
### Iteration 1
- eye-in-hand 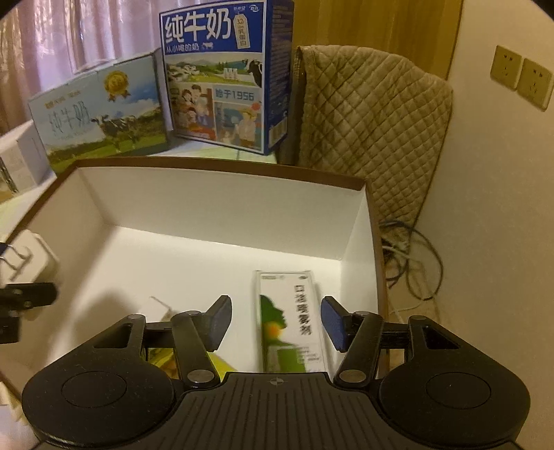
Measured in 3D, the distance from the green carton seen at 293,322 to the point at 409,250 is sixty-five centimetres.

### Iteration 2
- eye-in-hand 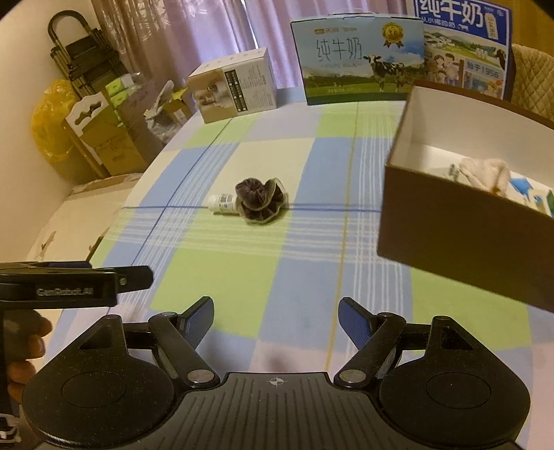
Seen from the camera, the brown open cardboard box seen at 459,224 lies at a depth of seventeen centimetres.

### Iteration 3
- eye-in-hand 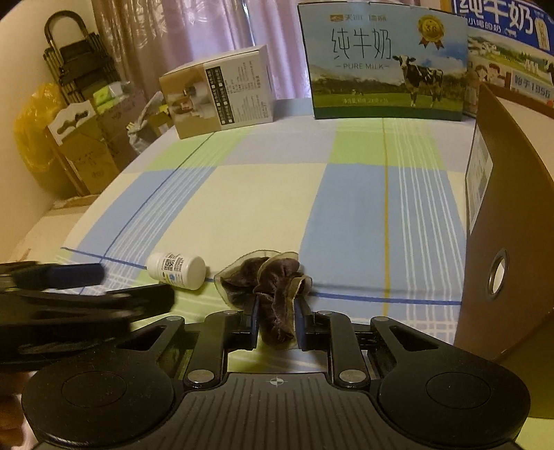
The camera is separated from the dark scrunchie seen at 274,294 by fourteen centimetres.
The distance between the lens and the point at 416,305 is sixteen centimetres.
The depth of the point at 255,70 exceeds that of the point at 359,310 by eighteen centimetres.
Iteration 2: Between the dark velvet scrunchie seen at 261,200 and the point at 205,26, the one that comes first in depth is the dark velvet scrunchie seen at 261,200.
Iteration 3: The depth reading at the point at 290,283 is fourteen centimetres.
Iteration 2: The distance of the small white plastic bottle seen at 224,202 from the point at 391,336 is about thirty centimetres.
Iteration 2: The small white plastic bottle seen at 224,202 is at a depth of thirty-five centimetres.
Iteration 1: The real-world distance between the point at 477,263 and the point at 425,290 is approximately eighteen centimetres.
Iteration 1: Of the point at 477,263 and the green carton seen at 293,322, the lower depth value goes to the green carton seen at 293,322.
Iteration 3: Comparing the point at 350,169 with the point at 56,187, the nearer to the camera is the point at 350,169.
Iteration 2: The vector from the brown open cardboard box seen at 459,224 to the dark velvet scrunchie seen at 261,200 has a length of twenty-three centimetres.
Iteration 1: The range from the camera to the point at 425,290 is sixty-four centimetres.
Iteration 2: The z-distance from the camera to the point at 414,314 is twenty-two centimetres.
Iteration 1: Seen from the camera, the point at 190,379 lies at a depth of five centimetres.
